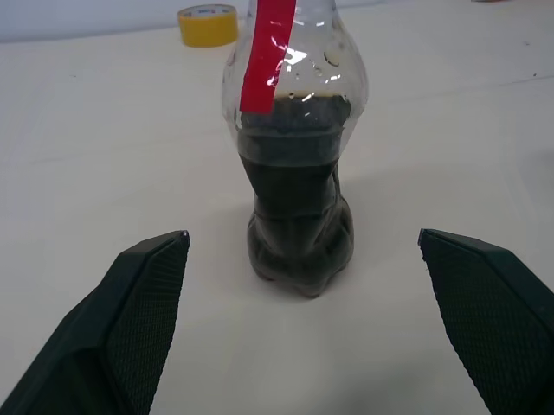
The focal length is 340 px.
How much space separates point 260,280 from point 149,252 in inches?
4.30

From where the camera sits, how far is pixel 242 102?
8.3 cm

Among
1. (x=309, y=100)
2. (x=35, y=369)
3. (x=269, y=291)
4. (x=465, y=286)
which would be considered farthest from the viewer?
(x=269, y=291)

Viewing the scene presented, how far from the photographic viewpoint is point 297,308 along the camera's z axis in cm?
17.0

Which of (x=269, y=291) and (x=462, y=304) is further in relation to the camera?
(x=269, y=291)

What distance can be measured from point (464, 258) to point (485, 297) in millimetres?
11

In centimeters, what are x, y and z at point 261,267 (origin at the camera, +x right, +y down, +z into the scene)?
(-0.8, 2.7, 16.3)

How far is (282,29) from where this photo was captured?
79mm

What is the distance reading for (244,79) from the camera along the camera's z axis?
83mm

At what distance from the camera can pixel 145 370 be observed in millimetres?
70

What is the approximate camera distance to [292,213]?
0.454 feet

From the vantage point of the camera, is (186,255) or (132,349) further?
(186,255)

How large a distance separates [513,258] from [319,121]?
0.228 feet

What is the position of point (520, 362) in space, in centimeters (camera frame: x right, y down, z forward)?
(4.5, 2.9, 6.4)

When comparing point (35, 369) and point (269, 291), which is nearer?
point (35, 369)

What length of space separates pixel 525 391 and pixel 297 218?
3.59 inches

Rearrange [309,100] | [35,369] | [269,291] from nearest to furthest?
[35,369] → [309,100] → [269,291]

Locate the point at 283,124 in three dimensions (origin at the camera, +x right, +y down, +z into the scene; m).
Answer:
(0.001, -0.029, 0.115)

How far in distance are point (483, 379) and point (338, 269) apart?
94 millimetres

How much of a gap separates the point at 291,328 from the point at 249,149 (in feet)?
0.288

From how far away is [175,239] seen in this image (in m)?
0.094

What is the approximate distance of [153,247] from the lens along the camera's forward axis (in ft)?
0.267

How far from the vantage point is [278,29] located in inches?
3.12
